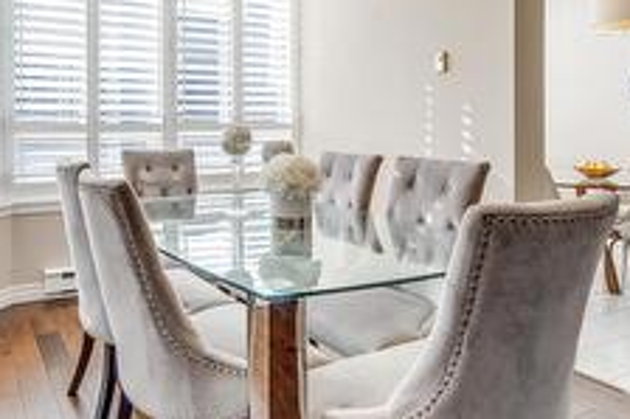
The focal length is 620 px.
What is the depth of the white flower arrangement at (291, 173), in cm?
226.8
